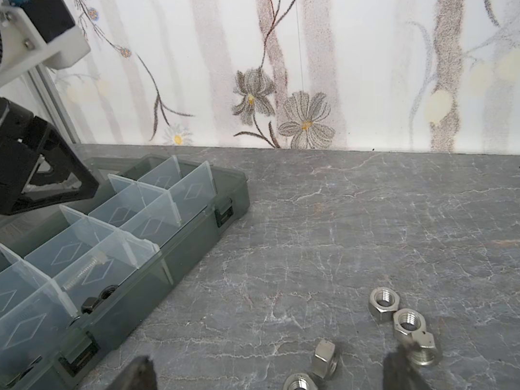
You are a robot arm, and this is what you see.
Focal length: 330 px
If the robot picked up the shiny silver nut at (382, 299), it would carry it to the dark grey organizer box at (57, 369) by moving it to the left in the frame.
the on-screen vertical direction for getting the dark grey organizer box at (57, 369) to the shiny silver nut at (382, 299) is up
